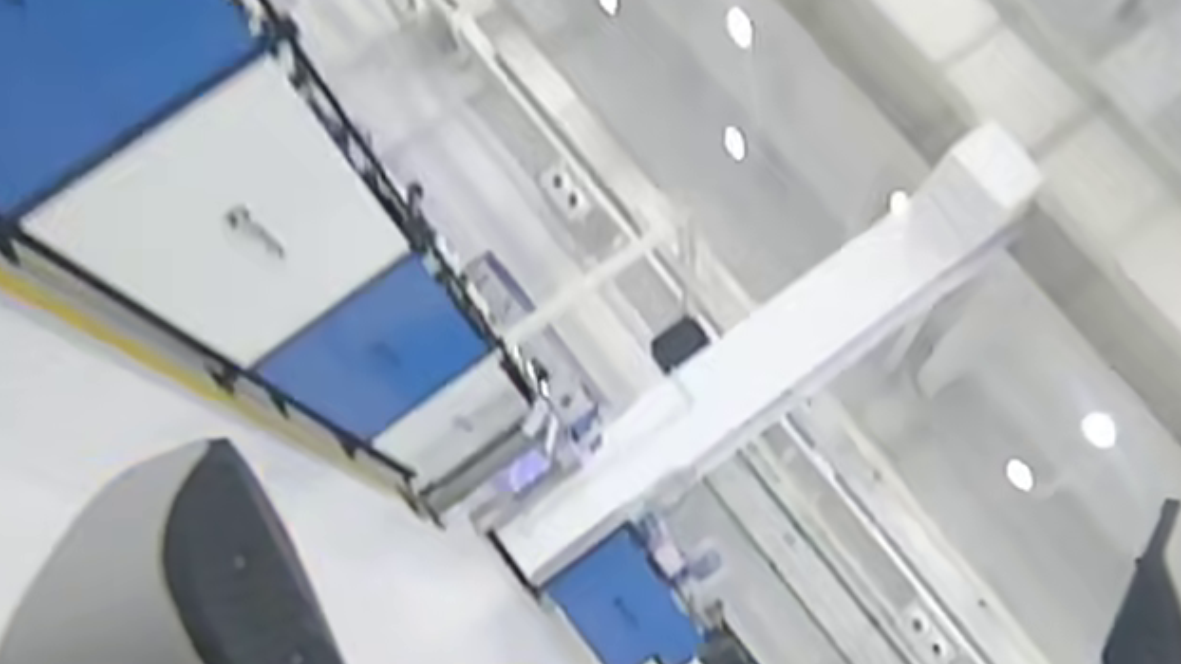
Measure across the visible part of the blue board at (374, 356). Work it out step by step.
Real span ≈ 91.9 cm
Opposite edges: (306, 408), (450, 300)
Span in the image = √((450 - 306)² + (408 - 300)²) = 180 px
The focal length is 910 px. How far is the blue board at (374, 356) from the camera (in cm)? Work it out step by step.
Distance from the camera = focal length × real span / span in the image = 910 × 91.9 / 180 = 464.6 cm
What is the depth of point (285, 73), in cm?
285.9
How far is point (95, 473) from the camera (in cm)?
245.0
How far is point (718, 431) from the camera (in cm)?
599.0
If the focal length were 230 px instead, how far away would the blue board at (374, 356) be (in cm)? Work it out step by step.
Distance from the camera = focal length × real span / span in the image = 230 × 91.9 / 180 = 117.4 cm
